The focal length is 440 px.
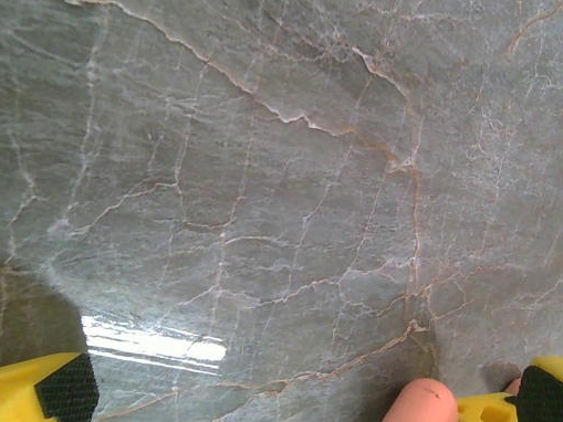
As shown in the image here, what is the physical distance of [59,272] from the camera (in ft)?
0.302

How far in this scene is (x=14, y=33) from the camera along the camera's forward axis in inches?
2.96

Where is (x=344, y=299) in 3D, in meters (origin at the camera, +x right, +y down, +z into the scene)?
(0.020, 0.028, 0.138)

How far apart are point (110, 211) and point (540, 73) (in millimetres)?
148

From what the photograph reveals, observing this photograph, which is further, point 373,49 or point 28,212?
point 373,49

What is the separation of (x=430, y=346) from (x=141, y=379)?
115 millimetres

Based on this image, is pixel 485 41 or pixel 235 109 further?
pixel 485 41

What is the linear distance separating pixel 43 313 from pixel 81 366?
0.015 metres

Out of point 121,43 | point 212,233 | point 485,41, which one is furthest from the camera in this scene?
point 485,41

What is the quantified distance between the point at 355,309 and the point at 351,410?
0.150 feet

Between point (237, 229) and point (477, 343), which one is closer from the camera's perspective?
point (237, 229)

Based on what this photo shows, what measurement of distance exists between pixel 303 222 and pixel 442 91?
5.9cm

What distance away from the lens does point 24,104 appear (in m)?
0.079

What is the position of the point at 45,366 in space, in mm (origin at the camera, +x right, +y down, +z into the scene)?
(-45, 29, 84)

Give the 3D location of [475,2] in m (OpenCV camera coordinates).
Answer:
(0.056, -0.061, 0.123)

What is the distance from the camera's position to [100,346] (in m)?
0.102

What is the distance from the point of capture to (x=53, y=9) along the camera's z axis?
7.7cm

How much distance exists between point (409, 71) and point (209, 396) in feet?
0.353

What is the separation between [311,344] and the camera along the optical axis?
137mm

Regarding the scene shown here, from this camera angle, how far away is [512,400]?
0.584ft

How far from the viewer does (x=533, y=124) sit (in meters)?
0.157

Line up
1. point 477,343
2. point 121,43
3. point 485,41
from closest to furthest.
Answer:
point 121,43, point 485,41, point 477,343

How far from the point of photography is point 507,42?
136mm
